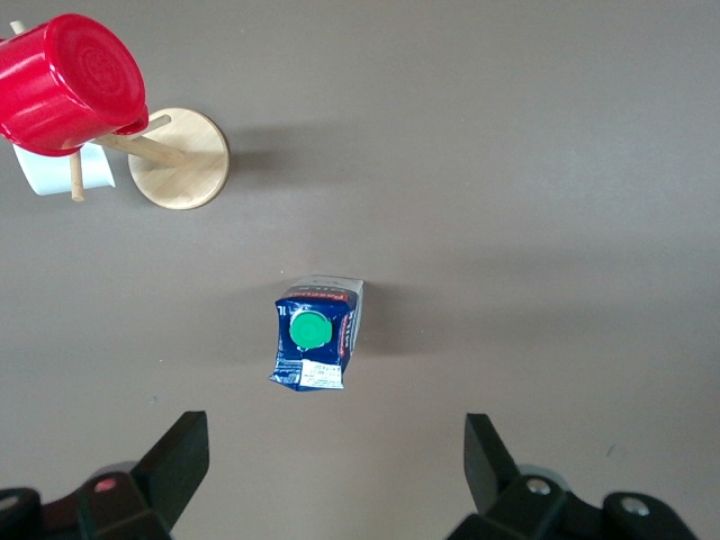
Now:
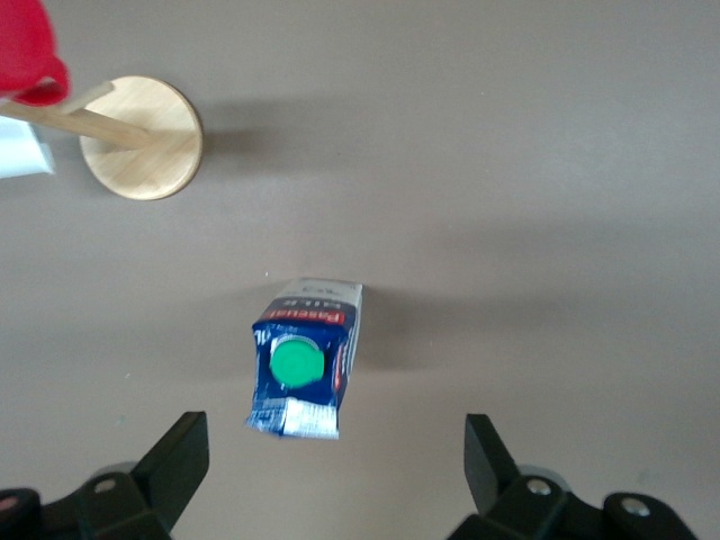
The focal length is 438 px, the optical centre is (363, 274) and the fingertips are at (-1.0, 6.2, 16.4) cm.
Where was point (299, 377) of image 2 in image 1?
[312, 341]
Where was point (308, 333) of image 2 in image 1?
[319, 308]
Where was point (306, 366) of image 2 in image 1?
[317, 332]
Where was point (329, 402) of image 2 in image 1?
[335, 362]
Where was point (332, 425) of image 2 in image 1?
[338, 381]
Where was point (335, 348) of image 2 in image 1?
[340, 319]
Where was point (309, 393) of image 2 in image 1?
[320, 355]
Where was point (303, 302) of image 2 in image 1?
[314, 288]
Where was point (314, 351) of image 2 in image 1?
[324, 321]
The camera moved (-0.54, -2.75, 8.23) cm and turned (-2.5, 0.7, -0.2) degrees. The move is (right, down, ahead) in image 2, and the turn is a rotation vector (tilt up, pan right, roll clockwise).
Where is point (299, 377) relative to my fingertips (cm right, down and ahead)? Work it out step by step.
Same point in image 1: (312, 341)
Lens distortion: small
Without the rotation = (312, 341) rotated by (2.5, -0.7, 0.2) degrees = (307, 321)
Shift in y = 321 - 377 = -56 px
Pixels from centre = 321 - 274 = 47 px
Depth = (focal length * move down - pixels from centre * move ahead) / shift = (438 * (-2.75) - 47 * 8.23) / (-56) = (-1204.5 - 386.81) / (-56) = -1591.31 / (-56) = 28.4 cm
Right of the camera = (x - centre x) * depth / focal length = (299 - 363) * 28.4 / 438 = -4.1 cm
Down from the camera = (y - centre y) * depth / focal length = (377 - 274) * 28.4 / 438 = 6.7 cm
From the fingertips = (right, down, depth) - fingertips = (-4.1, 6.7, 28.4) - (-1.0, 6.2, 16.4) = (-3.1, 0.5, 12.0) cm
Is that point where the fingertips would close? no
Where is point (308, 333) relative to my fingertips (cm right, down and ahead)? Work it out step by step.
Same point in image 1: (319, 308)
Lens distortion: small
Without the rotation = (319, 308) rotated by (2.5, -0.7, 0.2) degrees = (314, 289)
Shift in y = 289 - 333 = -44 px
Pixels from centre = 289 - 274 = 15 px
Depth = (focal length * move down - pixels from centre * move ahead) / shift = (438 * (-2.75) - 15 * 8.23) / (-44) = (-1204.5 - 123.45) / (-44) = -1327.95 / (-44) = 30.2 cm
Right of the camera = (x - centre x) * depth / focal length = (308 - 363) * 30.2 / 438 = -3.8 cm
Down from the camera = (y - centre y) * depth / focal length = (333 - 274) * 30.2 / 438 = 4.1 cm
From the fingertips = (right, down, depth) - fingertips = (-3.8, 4.1, 30.2) - (-1.0, 6.2, 16.4) = (-2.8, -2.1, 13.8) cm
Is that point where the fingertips would close? no
